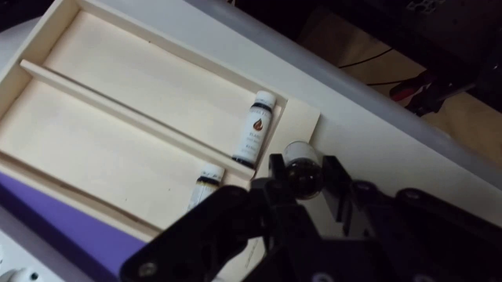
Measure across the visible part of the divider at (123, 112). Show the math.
Actual size ≈ 24.3 cm
Endpoints: (21, 63), (253, 175)
Size in pixels = √((253 − 21)² + (175 − 63)²) = 258 px
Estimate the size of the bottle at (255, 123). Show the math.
Actual size ≈ 8.0 cm
Endpoints: (242, 163), (267, 92)
Size in pixels = √((267 − 242)² + (163 − 92)²) = 75 px
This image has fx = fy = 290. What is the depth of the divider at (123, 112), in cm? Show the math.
Distance = focal length × actual size ÷ size in pixels = 290 × 24.3 ÷ 258 = 27.3 cm
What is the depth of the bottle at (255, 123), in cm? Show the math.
Distance = focal length × actual size ÷ size in pixels = 290 × 8.0 ÷ 75 = 30.9 cm
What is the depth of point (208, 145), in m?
0.301
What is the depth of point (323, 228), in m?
0.303
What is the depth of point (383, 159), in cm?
33.0
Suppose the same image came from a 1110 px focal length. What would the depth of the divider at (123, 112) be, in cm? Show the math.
Distance = focal length × actual size ÷ size in pixels = 1110 × 24.3 ÷ 258 = 104.5 cm
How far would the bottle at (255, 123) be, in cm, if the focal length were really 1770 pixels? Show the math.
Distance = focal length × actual size ÷ size in pixels = 1770 × 8.0 ÷ 75 = 188.8 cm
